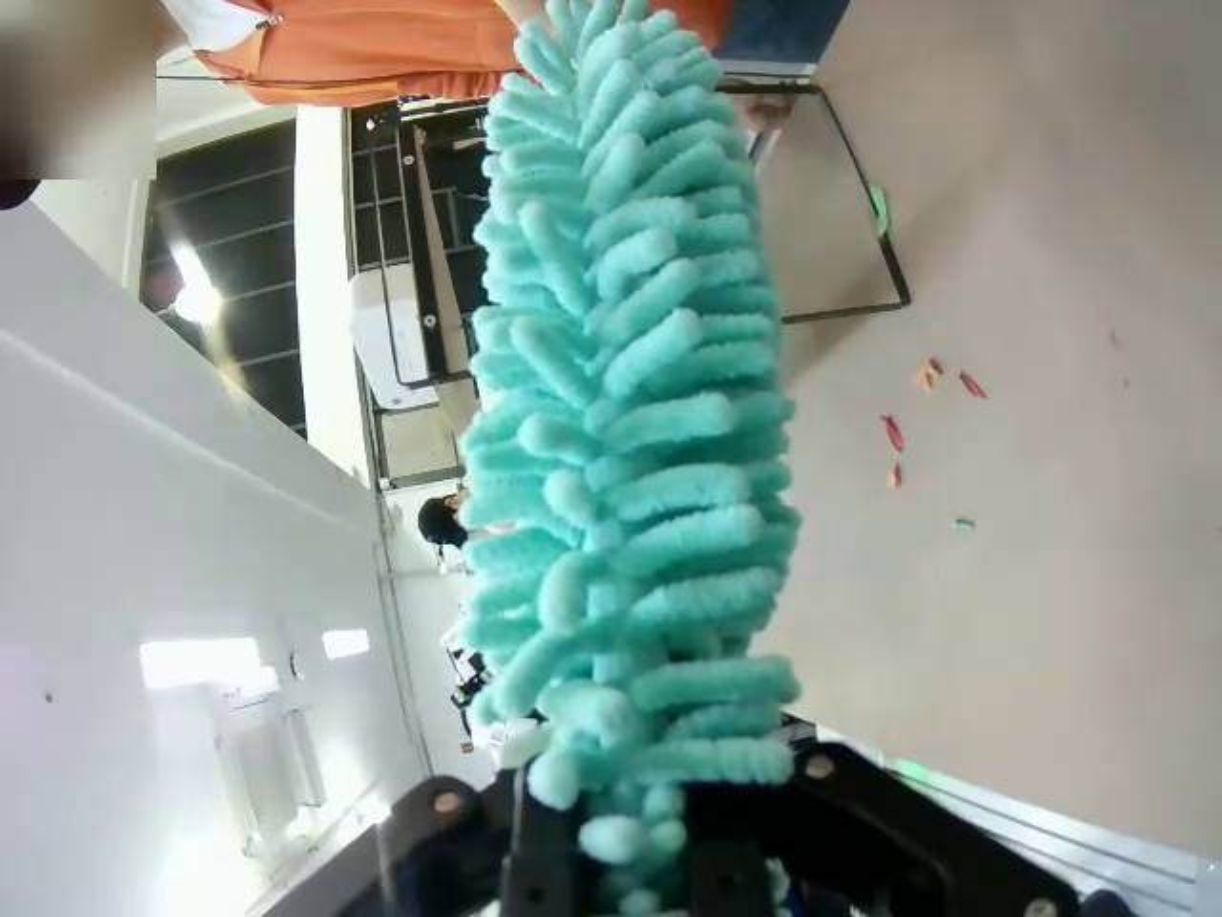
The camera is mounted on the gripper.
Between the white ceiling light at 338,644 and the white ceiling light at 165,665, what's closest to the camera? The white ceiling light at 165,665 sits closer.
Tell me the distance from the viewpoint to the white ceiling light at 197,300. It's about 447.4 centimetres away.
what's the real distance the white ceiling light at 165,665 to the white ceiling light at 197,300 Roughly 347.4 centimetres.
